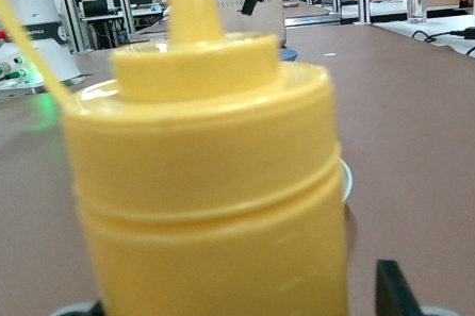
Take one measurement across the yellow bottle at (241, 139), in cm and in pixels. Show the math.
Real size ≈ 5.8 cm
Opposite edges: (69, 151), (336, 133)
Size in pixels = √((336 - 69)² + (151 - 133)²) = 268 px
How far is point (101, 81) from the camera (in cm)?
99.2
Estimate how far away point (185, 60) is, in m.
0.080
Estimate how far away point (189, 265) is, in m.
0.081
